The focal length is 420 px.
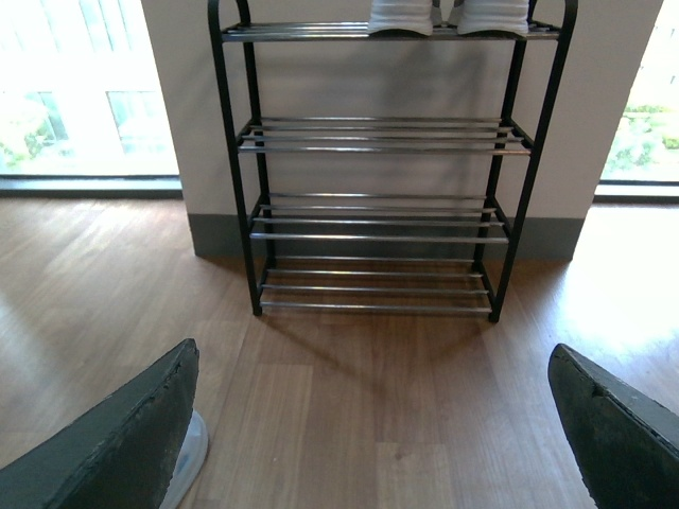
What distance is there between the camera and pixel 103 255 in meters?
1.087

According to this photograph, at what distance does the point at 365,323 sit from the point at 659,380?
0.529m

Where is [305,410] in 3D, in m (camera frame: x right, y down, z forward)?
(-0.057, 0.248, 0.690)

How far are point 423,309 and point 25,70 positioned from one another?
145.5cm

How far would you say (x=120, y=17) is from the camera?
124.8 centimetres

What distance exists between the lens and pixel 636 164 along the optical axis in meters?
1.368

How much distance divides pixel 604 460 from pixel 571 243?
109.0 centimetres

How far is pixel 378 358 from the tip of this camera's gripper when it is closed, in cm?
70.5

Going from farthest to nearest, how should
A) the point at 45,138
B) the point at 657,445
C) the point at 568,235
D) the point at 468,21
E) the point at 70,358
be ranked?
1. the point at 45,138
2. the point at 568,235
3. the point at 70,358
4. the point at 468,21
5. the point at 657,445

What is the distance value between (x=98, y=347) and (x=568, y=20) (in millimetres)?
929

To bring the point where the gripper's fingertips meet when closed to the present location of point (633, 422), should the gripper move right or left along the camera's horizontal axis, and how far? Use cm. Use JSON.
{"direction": "right", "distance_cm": 4.4}

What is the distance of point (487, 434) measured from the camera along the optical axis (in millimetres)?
651

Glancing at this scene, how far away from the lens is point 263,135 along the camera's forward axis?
869mm

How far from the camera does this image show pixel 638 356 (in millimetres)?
778

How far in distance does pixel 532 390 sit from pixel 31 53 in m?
1.675

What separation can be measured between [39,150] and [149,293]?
942 mm

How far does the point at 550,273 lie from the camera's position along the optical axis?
1011 mm

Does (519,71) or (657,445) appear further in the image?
(519,71)

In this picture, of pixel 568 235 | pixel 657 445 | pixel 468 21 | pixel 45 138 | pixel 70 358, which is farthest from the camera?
pixel 45 138

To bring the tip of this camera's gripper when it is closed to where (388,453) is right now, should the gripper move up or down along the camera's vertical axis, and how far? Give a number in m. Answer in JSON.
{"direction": "down", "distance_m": 0.267}

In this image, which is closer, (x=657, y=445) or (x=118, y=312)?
(x=657, y=445)

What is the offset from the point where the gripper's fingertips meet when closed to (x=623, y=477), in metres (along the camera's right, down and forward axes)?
(0.043, 0.017, -0.025)

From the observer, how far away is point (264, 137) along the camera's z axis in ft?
2.599

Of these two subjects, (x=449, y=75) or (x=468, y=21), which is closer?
(x=468, y=21)

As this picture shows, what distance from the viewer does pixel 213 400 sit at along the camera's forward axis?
707mm

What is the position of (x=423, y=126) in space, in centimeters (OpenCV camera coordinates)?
(17.2, -27.1, 86.1)

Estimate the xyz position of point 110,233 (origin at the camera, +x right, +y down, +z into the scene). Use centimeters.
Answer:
(-64.6, -7.3, 118.5)
